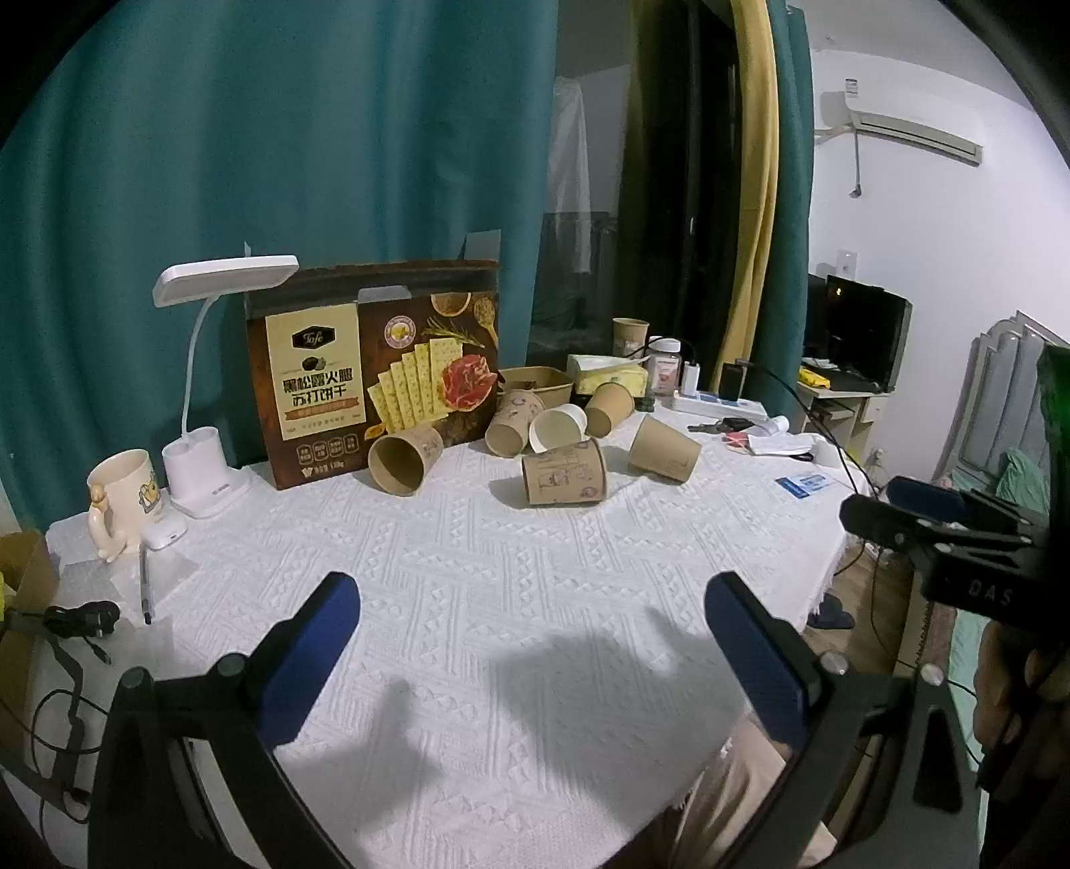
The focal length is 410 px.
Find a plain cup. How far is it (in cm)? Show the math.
Position in the image: (559, 426)
Opposite edges: (529, 435), (586, 418)
Size in the image = √((586 − 529)² + (435 − 418)²) = 59 px
Physical size ≈ 8.1 cm
Distance from the camera = focal length × physical size / size in the image = 410 × 8.1 / 59 = 56.3 cm
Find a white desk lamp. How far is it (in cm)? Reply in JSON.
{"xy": [202, 484], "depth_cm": 38.9}
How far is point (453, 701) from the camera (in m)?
0.240
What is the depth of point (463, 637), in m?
0.292
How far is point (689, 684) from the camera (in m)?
0.256
